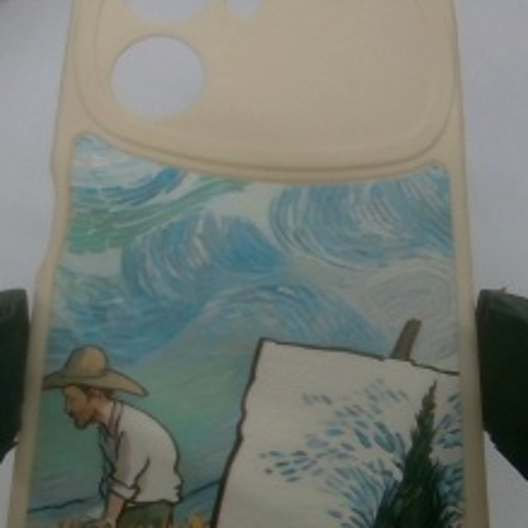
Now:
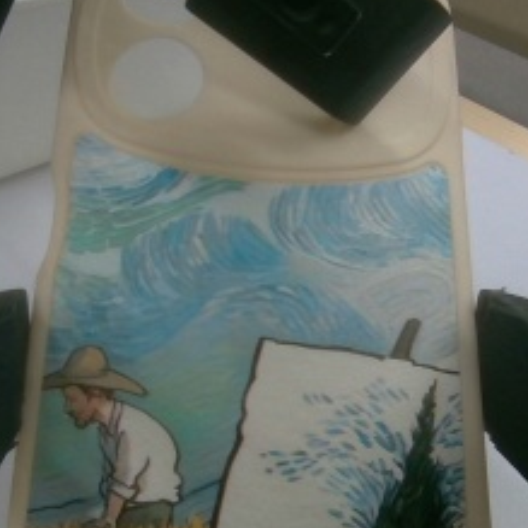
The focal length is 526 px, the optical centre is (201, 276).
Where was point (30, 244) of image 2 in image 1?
out of view
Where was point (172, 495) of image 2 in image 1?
moved
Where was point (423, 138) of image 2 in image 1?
moved
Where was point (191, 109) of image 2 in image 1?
moved
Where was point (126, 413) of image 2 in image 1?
moved
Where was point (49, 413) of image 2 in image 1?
moved
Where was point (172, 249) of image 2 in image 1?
moved
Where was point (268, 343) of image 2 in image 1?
moved
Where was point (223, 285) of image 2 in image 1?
moved
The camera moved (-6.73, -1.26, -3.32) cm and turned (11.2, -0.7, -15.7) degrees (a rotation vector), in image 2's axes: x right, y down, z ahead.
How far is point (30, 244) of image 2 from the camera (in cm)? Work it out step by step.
Match in image 1: out of view, so can't triangulate
Depth ~ 25.9 cm
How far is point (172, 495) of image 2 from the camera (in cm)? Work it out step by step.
Match in image 1: it moved, so can't triangulate
Depth ~ 7.4 cm
